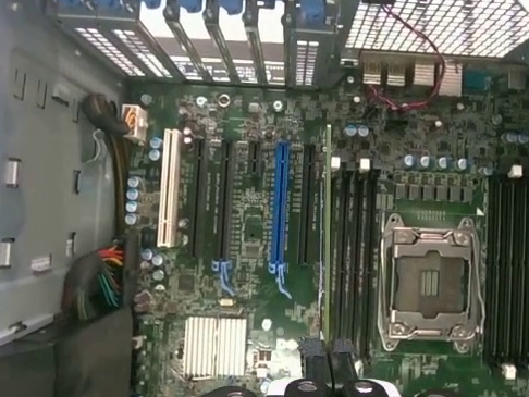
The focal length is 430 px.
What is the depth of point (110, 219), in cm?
31.3
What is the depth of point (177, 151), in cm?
31.7
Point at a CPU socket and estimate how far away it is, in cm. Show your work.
Location: (430, 299)
Endpoints: (430, 340), (433, 229)
Apparent size = sqrt((433 - 430)^2 + (340 - 229)^2) = 111 px
Real size: about 8.3 cm
Distance from the camera = focal length * real size / apparent size = 430 * 8.3 / 111 = 32.2 cm
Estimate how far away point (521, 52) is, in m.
0.29
